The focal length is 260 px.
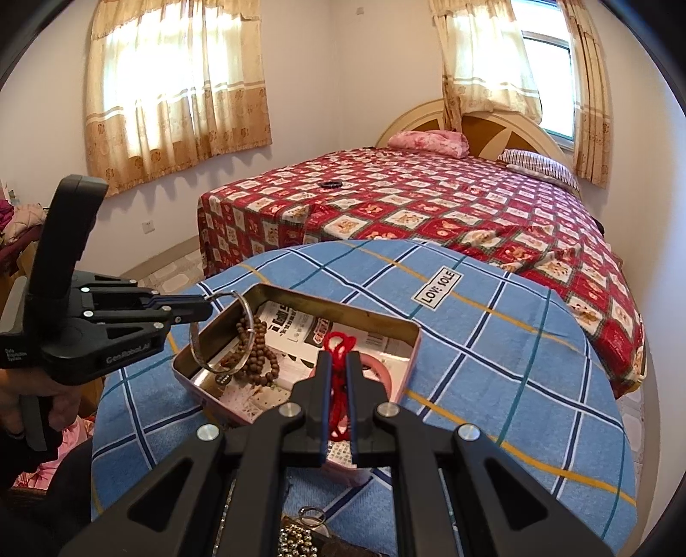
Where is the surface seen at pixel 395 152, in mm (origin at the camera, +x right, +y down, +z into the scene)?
(437, -1002, 1663)

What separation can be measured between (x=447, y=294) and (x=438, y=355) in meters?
0.102

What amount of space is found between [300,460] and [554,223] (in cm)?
90.4

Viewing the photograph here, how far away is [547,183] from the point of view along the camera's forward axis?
117.3 cm

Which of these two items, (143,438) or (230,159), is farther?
(230,159)

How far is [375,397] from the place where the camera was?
8.6 centimetres

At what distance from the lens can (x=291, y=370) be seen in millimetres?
254

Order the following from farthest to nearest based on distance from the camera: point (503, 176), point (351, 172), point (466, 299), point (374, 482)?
point (503, 176), point (351, 172), point (466, 299), point (374, 482)

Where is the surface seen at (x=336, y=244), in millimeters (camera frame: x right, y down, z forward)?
(3, -83, 446)

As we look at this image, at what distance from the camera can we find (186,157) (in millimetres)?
1465

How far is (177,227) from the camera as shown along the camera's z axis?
170.8 cm

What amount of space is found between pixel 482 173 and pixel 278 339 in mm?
1393

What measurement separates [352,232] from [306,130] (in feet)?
7.215

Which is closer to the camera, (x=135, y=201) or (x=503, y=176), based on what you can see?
(x=503, y=176)

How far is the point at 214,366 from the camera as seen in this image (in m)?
0.255

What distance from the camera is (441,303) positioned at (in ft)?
1.024

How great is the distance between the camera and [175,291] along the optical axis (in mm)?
1438
